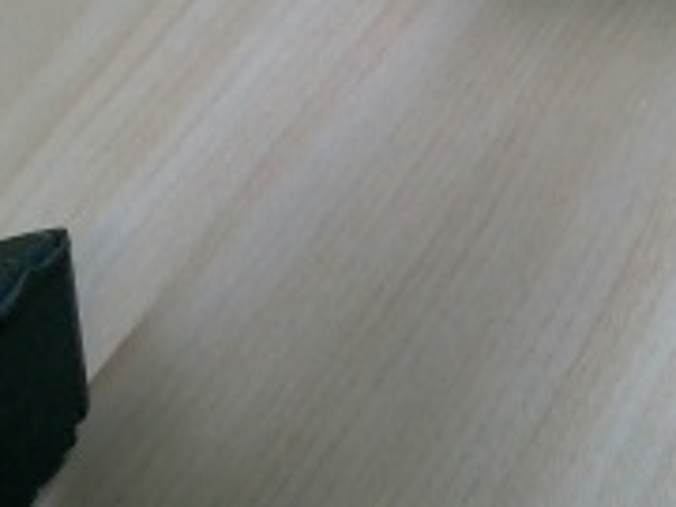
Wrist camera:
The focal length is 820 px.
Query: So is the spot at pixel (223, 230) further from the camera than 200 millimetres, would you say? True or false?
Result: False.
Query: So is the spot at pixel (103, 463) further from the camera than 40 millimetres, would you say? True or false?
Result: True.
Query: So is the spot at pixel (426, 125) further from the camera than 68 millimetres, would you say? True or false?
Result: True.
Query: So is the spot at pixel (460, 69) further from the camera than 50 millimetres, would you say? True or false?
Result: True.
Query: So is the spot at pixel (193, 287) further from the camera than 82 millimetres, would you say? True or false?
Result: True.
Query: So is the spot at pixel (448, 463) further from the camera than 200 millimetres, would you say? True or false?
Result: False.
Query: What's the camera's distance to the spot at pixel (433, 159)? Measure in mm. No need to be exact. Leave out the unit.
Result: 110
